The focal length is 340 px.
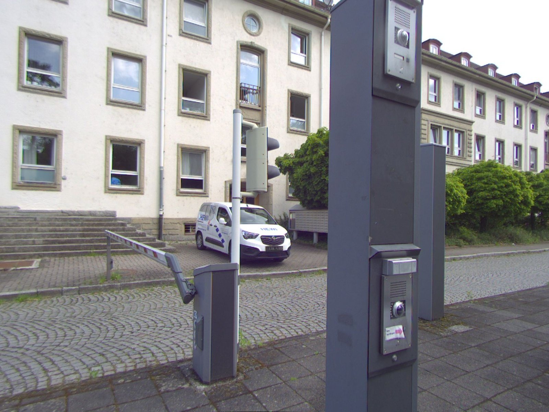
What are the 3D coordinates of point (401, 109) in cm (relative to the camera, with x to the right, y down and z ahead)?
(50, -37, 137)

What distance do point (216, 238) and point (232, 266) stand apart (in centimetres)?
168

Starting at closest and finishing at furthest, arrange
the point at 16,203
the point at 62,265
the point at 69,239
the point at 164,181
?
the point at 62,265
the point at 69,239
the point at 16,203
the point at 164,181

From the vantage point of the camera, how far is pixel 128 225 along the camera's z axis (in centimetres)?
1174

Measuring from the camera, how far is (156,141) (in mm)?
14583

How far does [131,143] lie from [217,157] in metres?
12.9

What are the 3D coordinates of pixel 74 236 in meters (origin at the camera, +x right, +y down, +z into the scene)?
(-6.30, 0.91, 10.39)

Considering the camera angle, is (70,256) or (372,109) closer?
(372,109)

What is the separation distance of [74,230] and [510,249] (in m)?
18.6

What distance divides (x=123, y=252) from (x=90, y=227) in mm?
1767

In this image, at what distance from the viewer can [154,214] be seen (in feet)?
47.7

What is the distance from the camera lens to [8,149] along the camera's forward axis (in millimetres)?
11845

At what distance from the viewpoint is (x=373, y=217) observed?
19.7m

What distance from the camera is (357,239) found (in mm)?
15027

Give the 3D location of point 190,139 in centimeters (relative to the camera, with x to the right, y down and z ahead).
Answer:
(-389, -292, 1541)

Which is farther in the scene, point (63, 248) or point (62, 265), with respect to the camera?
point (63, 248)

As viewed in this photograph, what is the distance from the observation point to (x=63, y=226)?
35.1 feet

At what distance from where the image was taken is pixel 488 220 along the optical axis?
22.8 m

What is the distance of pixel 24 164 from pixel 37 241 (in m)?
4.09

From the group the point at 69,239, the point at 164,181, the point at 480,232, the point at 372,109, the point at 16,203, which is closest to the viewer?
the point at 372,109

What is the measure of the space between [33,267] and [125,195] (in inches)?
242

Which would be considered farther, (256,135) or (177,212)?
(177,212)

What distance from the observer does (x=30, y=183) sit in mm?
12094
